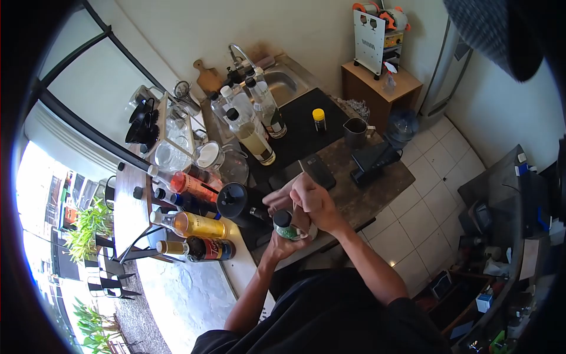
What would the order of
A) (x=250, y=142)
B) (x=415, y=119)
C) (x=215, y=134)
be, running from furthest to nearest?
(x=415, y=119), (x=215, y=134), (x=250, y=142)

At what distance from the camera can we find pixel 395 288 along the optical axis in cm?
28.7

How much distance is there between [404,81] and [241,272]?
139.4 centimetres

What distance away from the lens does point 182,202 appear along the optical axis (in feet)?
1.549

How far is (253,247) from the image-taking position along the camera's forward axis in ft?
1.830

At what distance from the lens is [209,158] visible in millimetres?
515

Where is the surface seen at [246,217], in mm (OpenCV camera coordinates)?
(-152, 121, 558)

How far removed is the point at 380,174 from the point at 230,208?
18.78 inches

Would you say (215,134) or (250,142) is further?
(215,134)

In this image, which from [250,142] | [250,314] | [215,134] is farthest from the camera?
[215,134]

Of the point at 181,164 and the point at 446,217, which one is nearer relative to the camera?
the point at 181,164

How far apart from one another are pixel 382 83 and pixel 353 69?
236 millimetres

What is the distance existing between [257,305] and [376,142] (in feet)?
2.087

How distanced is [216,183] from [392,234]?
122.6cm

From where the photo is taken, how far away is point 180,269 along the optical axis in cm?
147.6

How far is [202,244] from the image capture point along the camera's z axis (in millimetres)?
419

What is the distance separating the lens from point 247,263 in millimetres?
543

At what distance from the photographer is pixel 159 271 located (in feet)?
4.896

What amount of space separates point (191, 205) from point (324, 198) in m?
0.401

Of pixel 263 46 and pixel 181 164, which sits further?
pixel 263 46

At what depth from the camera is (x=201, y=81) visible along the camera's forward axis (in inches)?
31.55

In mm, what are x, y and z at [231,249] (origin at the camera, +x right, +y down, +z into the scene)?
(-205, 228, 536)

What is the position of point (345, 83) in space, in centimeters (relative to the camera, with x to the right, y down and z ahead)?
(41.5, -77.1, 126.1)
